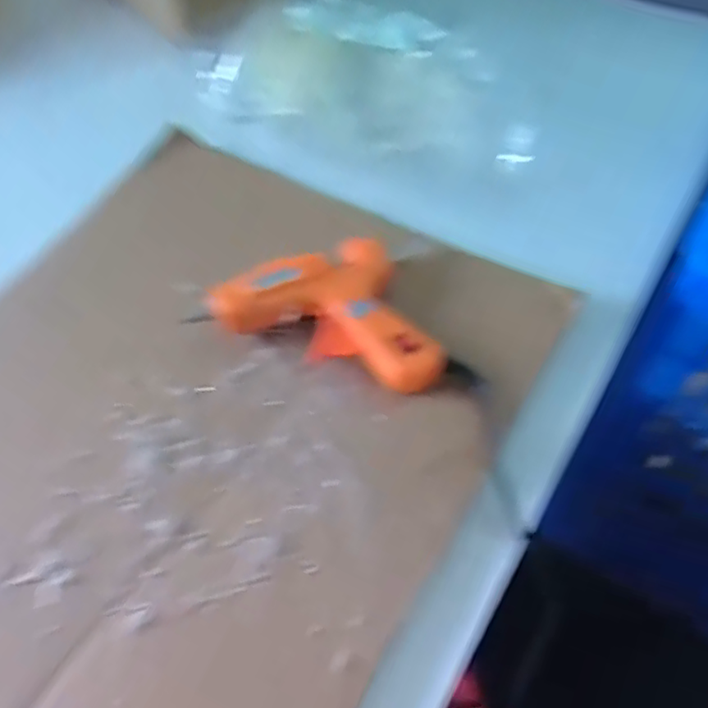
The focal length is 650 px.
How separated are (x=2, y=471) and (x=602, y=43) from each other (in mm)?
704

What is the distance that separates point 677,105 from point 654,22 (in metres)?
0.129

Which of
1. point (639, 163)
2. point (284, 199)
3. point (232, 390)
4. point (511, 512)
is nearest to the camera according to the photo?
point (511, 512)

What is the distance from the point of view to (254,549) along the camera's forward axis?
333 millimetres

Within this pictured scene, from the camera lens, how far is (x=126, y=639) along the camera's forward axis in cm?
30.7

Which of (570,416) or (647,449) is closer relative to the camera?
(570,416)

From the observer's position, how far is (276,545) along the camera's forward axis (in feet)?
1.095

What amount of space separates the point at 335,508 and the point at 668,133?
0.720 metres

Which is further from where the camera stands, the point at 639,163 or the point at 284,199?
the point at 639,163

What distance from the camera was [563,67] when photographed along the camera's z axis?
739 mm

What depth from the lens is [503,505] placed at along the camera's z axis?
352 millimetres

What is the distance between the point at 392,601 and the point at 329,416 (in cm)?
11.0

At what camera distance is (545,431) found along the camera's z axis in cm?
37.5

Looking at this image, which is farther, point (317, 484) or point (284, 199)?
point (284, 199)

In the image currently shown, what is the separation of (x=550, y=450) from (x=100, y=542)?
0.826ft

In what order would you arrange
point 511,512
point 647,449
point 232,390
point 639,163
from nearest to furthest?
1. point 511,512
2. point 232,390
3. point 647,449
4. point 639,163

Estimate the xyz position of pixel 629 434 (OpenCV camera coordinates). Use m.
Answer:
(0.249, 0.074, 0.604)

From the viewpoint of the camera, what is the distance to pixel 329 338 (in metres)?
0.393

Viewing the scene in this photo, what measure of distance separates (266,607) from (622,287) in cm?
93.9

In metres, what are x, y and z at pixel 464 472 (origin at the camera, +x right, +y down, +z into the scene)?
(0.061, 0.066, 0.361)

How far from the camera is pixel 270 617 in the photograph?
1.019 ft

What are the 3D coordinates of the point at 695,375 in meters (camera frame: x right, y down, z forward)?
(0.256, 0.017, 0.506)

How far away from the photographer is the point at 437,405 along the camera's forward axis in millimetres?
379
